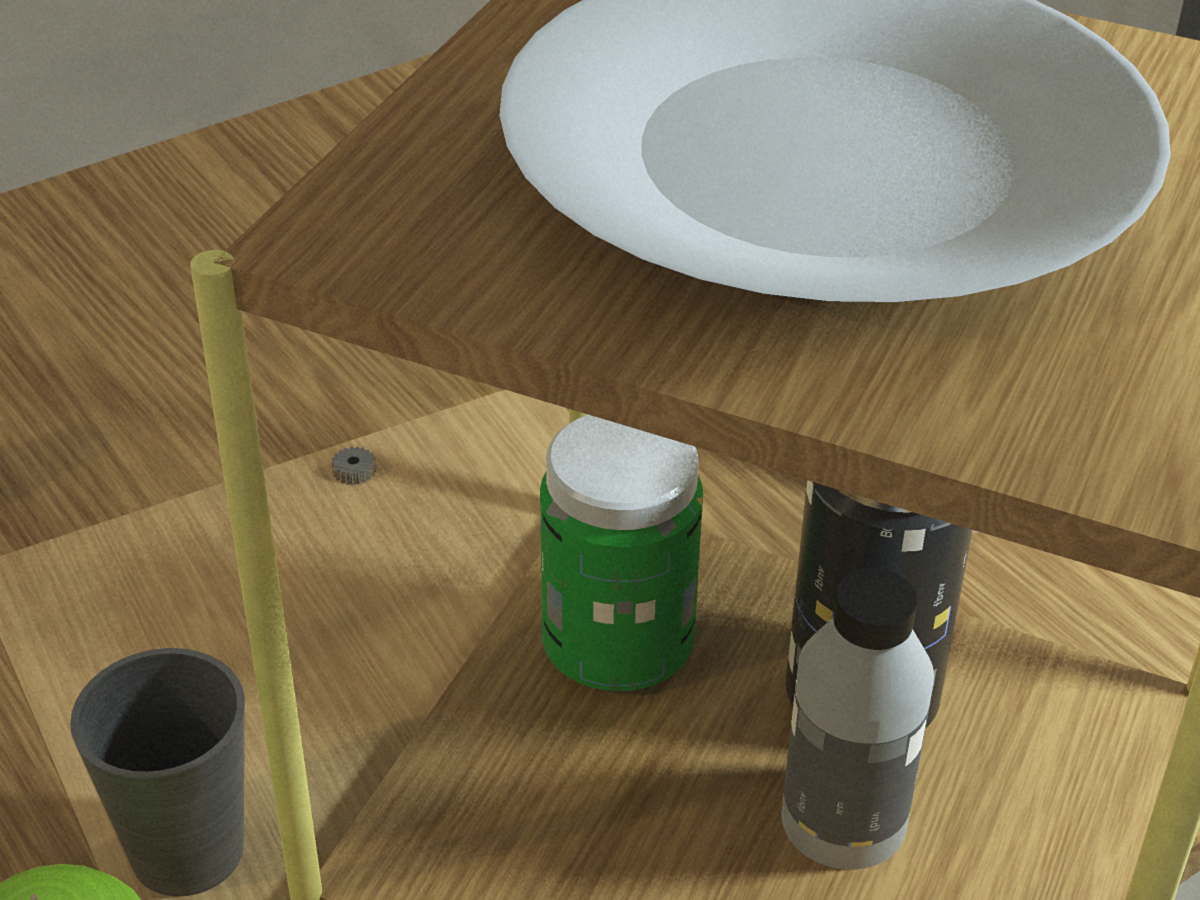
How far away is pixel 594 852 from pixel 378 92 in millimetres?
649

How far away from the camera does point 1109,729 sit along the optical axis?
83.8cm

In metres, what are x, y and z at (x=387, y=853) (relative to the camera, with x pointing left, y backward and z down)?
(0.087, -0.784, 0.165)

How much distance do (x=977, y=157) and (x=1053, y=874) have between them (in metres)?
0.322

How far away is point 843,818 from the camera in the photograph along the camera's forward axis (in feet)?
2.492

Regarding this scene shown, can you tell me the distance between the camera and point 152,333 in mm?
1072

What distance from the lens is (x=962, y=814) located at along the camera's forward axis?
2.632 ft

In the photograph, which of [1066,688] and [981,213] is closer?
[981,213]

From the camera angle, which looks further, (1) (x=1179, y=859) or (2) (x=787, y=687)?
(2) (x=787, y=687)

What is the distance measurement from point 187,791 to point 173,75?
8.325 ft

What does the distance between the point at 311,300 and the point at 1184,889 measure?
1.582 m

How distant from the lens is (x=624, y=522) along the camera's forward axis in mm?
782

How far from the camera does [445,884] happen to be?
0.773m

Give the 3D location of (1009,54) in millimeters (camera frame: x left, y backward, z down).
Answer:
(-137, -643, -133)

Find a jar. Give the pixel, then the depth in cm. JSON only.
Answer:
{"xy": [619, 554], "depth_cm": 79.0}

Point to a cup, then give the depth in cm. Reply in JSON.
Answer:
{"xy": [159, 731], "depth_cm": 79.0}

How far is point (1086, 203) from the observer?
1.876 ft

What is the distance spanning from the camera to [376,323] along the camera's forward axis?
21.86 inches
